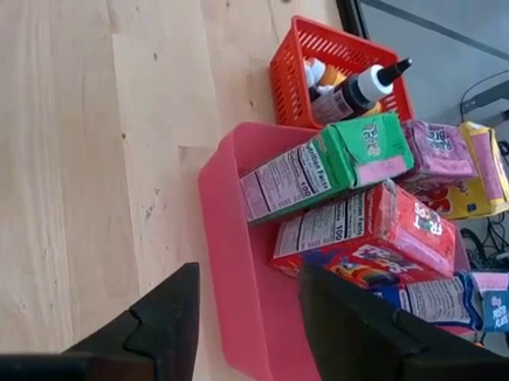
- If the red box at (375,235) were dragged vertically to the bottom of the photo, would the bottom-right quarter contain it?
- yes
- If the two vertical halves of the frame changed places, would the part of the green cardboard food box at (356,156) be found to the right of the centre line?
- no
